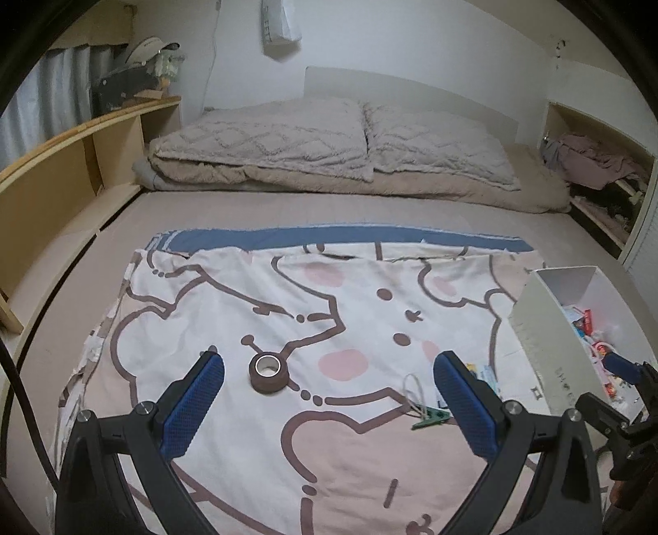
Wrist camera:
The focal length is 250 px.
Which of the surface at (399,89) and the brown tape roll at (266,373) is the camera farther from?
the surface at (399,89)

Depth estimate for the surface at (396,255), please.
~44.4 cm

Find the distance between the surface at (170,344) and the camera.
~28.5 cm

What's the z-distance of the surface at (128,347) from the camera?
~25.8 cm

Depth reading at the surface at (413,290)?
~40.2 cm

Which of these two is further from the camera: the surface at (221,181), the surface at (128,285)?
the surface at (221,181)

